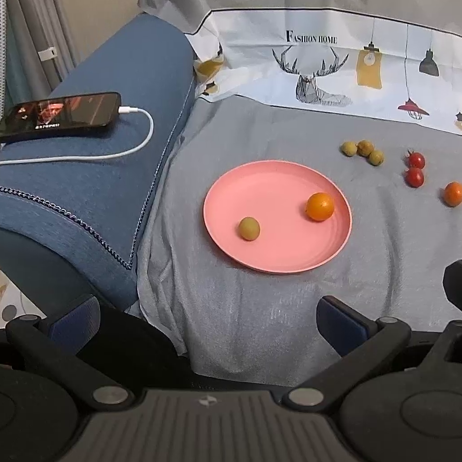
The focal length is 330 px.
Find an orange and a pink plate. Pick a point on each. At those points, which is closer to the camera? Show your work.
Orange: at (320, 206), depth ≈ 42.8 cm
Pink plate: at (269, 192), depth ≈ 48.3 cm
Depths: 42.8 < 48.3
Closer: orange
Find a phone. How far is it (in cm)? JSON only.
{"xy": [88, 113], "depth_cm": 36.7}
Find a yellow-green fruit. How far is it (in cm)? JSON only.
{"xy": [250, 228], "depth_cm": 42.4}
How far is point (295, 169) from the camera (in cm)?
49.4
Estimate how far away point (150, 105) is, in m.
0.468
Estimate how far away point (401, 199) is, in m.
0.463
